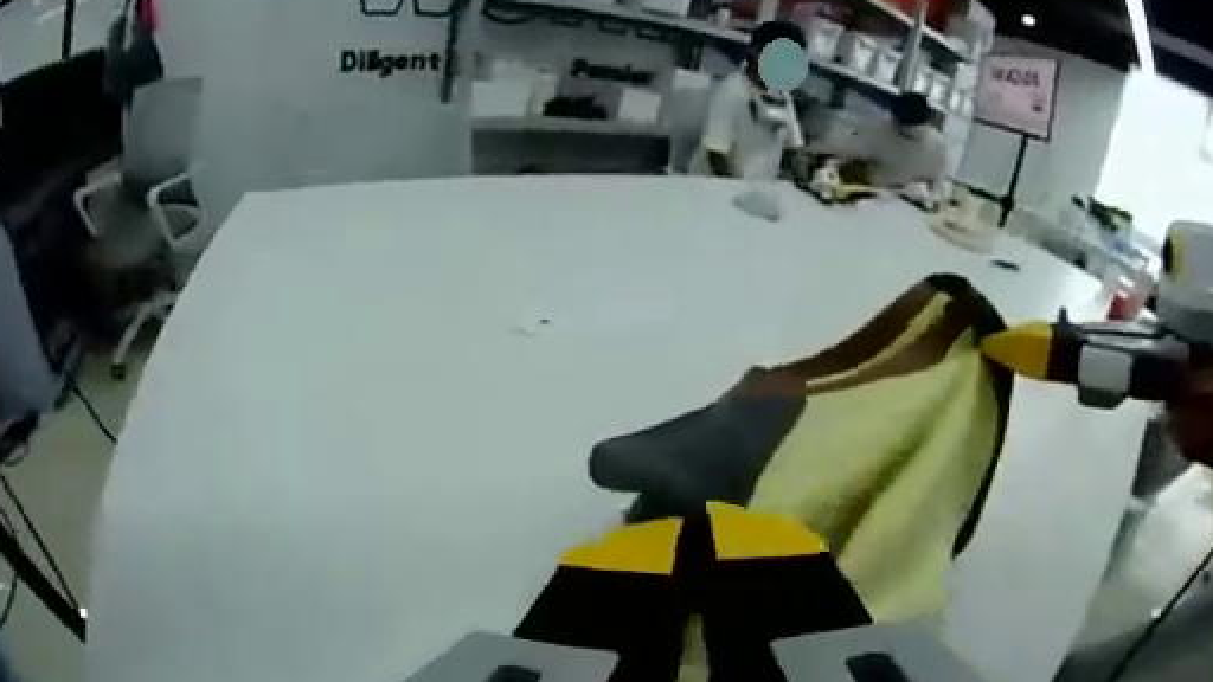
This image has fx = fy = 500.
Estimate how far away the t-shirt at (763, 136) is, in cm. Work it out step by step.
Actual size ~ 36.1 cm
Edges: (706, 119), (797, 146)
Size in pixels = sqrt((797 - 706)**2 + (146 - 119)**2) = 95 px
Depth = focal length * actual size / size in pixels = 500 * 36.1 / 95 = 190.0 cm
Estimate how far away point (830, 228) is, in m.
1.135
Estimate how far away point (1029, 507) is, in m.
0.382
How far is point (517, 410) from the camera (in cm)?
41.3
